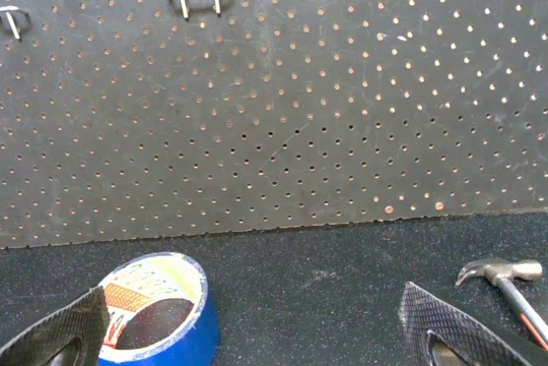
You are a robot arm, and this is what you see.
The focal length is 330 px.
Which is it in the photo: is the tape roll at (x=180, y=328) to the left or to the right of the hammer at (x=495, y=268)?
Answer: Left.
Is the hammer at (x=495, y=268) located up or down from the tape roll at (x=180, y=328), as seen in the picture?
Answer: Up.
